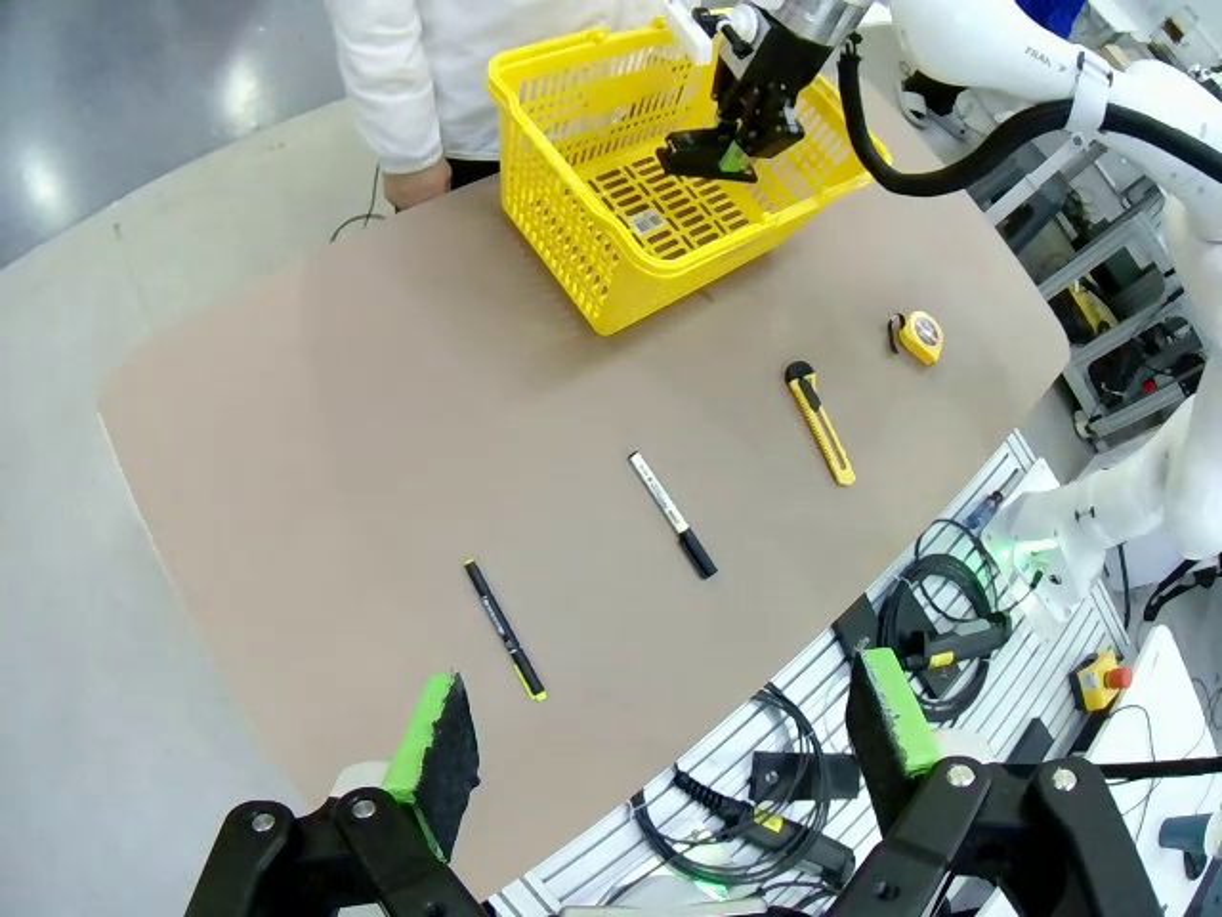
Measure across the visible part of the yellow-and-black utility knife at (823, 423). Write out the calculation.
Real size ≈ 14.3 cm
Edge pixels: (794, 364), (853, 482)
Apparent size = √((853 − 794)² + (482 − 364)²) = 132 px
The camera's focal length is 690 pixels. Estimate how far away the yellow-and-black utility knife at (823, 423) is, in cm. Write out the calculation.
Depth = focal length × real size ÷ apparent size = 690 × 14.3 ÷ 132 = 74.8 cm
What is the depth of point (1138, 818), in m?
0.787
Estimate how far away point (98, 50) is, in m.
1.559
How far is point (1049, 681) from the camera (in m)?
0.901
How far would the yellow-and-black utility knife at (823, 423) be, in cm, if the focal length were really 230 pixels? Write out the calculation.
Depth = focal length × real size ÷ apparent size = 230 × 14.3 ÷ 132 = 24.9 cm
